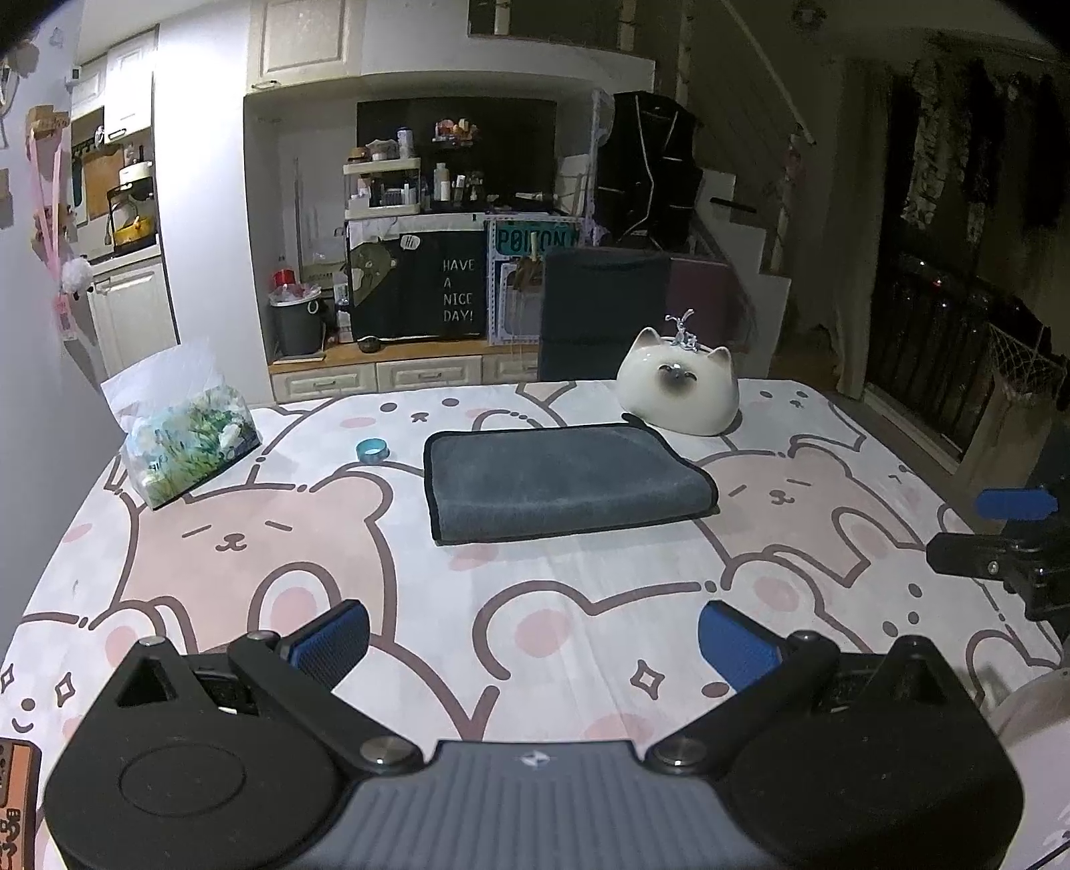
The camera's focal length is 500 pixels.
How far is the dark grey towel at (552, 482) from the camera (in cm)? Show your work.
Actual size ≈ 30.3 cm
Edges: (425, 489), (708, 475)
Size in pixels = √((708 − 425)² + (489 − 475)²) = 283 px
Depth = focal length × actual size / size in pixels = 500 × 30.3 / 283 = 53.5 cm
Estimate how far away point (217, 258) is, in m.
1.65
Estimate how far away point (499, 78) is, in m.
1.57
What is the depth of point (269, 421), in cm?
64.1
